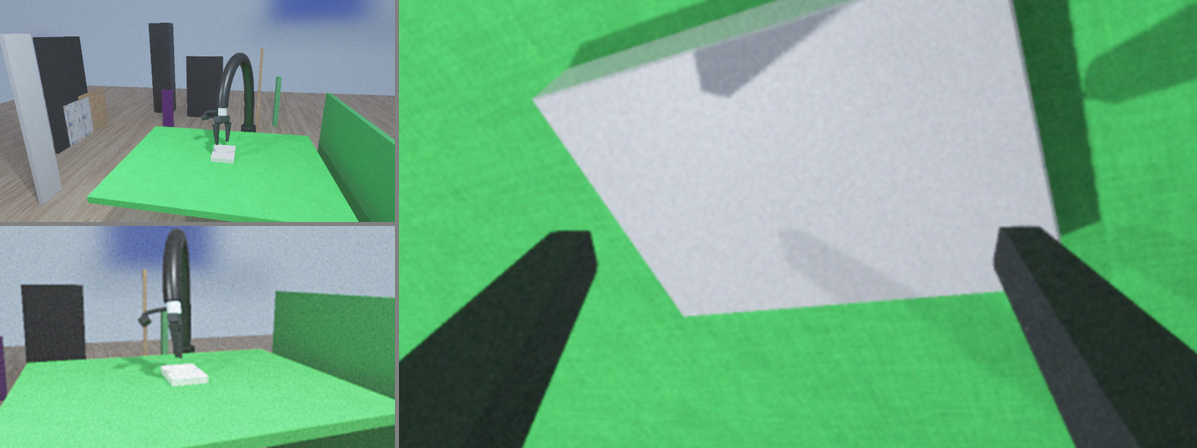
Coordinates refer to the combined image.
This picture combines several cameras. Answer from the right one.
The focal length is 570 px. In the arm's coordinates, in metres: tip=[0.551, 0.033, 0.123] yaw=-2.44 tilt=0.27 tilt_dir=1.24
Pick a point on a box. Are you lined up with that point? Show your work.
Box: pixel (822, 140)
Going straight down, the gripper lands at: (821, 160)
Error right in the image ≈ 0.000 m
Error up in the image ≈ 0.008 m
Image right, in the arm's axes = (cos(yaw), sin(yaw)) = (cos(-2.44), sin(-2.44)) = (-0.764, -0.645)
Image up, in the arm's axes = (-sin(yaw), cos(yaw)) = (0.645, -0.764)
Move = error right · image right + error up · image up = 0.000 · (-0.764, -0.645) + 0.008 · (0.645, -0.764) = (0.005, -0.006) m
Target = tip + move = (0.551, 0.033) + (0.005, -0.006) = (0.556, 0.027) m
Length of the move = √(0.005² + (-0.006)²) = 0.008 m
Lined up (within 0.02 m)? 0.008 < 0.02, so yes
